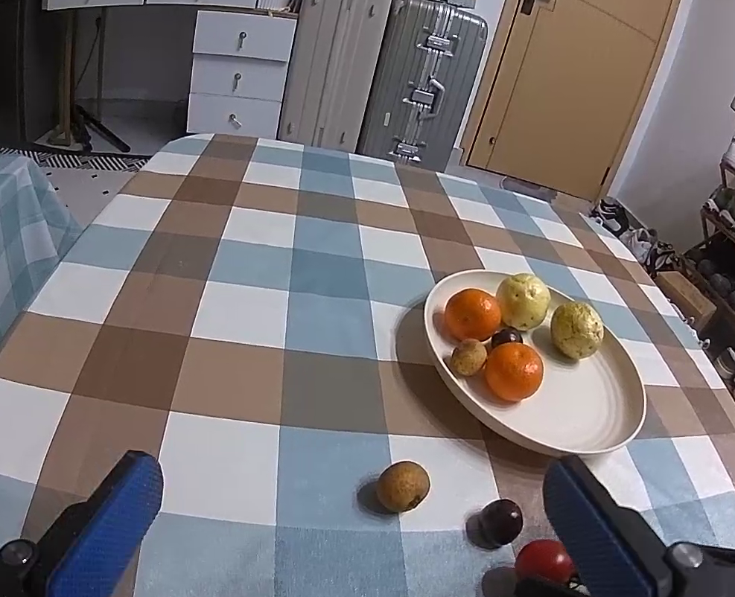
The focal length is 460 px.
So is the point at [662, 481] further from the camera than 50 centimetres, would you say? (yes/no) no
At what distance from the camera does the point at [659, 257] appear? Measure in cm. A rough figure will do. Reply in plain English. Approximately 180 centimetres.
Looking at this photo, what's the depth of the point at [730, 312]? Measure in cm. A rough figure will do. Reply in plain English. 129 centimetres or so.
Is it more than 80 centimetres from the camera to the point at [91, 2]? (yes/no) yes
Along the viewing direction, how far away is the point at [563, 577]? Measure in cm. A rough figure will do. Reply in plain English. It's 19 centimetres away.
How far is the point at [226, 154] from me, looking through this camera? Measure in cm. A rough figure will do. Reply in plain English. I'd estimate 55 centimetres.
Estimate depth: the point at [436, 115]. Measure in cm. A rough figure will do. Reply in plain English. I'd say 159 centimetres.
